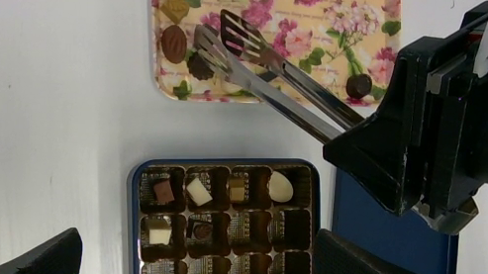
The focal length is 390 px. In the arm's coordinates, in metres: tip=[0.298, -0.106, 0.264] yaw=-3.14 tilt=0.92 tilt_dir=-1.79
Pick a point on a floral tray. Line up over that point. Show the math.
Floral tray: at (327, 9)
Where the gripper would land: (137, 218)
Error right in the image ≈ 0.216 m
Error up in the image ≈ 0.233 m
Image right, in the arm's axes = (cos(yaw), sin(yaw)) = (cos(-3.14), sin(-3.14)) = (-1.000, -0.002)
Image up, in the arm's axes = (-sin(yaw), cos(yaw)) = (0.002, -1.000)
Move = error right × image right + error up × image up = 0.216 × (-1.000, -0.002) + 0.233 × (0.002, -1.000) = (-0.216, -0.233) m
Goal = tip + move = (0.298, -0.106) + (-0.216, -0.233) = (0.082, -0.339) m
Distance to move = √((-0.216)² + (-0.233)²) = 0.318 m
Lined up before moving (within 0.02 m)? 0.318 ≥ 0.02, so no
